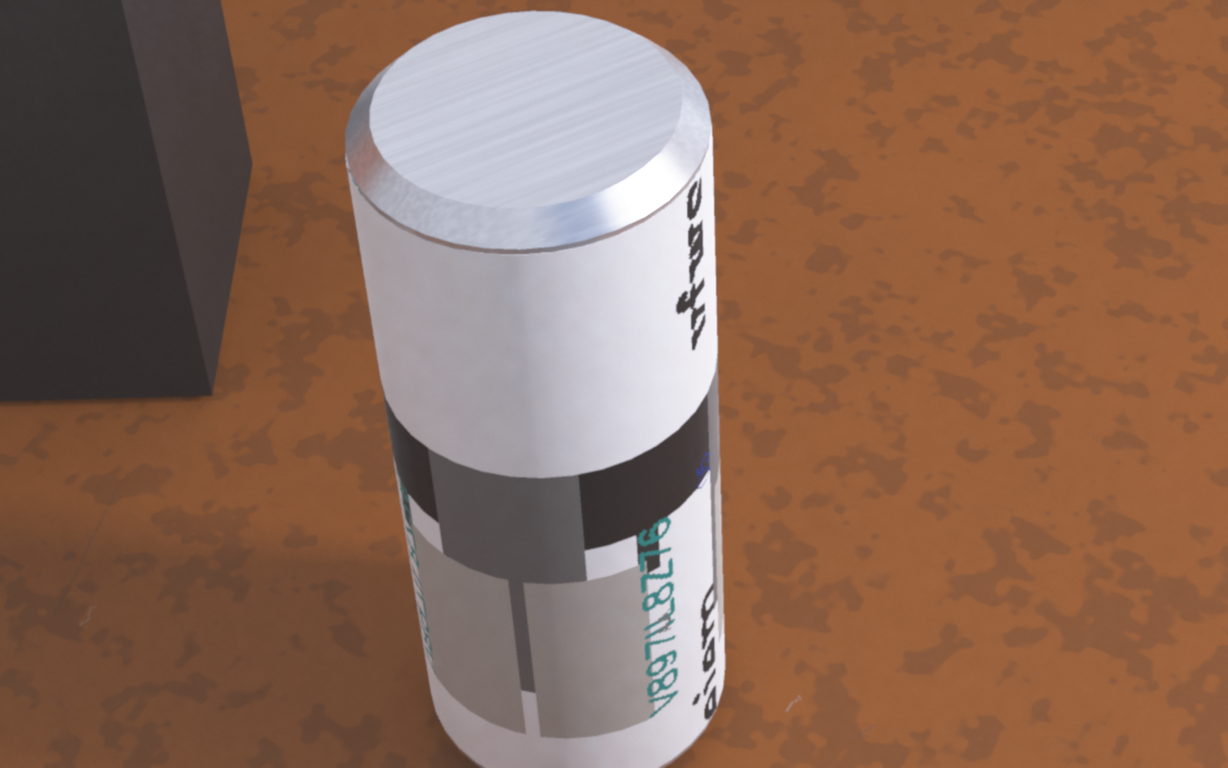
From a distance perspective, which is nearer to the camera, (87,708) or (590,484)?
(590,484)

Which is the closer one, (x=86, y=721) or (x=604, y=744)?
(x=604, y=744)

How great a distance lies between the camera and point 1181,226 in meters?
0.528

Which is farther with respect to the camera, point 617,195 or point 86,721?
point 86,721

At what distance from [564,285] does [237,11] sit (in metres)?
0.281

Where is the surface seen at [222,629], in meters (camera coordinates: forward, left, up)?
(0.461, 0.073, -0.046)

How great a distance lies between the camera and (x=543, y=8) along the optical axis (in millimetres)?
594

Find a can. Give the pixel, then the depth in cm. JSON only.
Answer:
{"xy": [551, 382], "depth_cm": 35.5}

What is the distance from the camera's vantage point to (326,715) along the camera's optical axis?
1.462 feet

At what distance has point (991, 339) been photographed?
0.506m

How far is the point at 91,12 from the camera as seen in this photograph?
435 millimetres

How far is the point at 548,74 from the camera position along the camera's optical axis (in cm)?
35.8

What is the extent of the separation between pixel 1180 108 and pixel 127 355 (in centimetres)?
24.1

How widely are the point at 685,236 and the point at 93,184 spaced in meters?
0.156

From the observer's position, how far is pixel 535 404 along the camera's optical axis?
14.11 inches

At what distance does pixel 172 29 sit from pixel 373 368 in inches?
3.22

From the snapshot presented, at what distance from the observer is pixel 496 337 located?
349 millimetres

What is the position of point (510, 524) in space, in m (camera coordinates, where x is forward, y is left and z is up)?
(0.378, 0.016, -0.022)
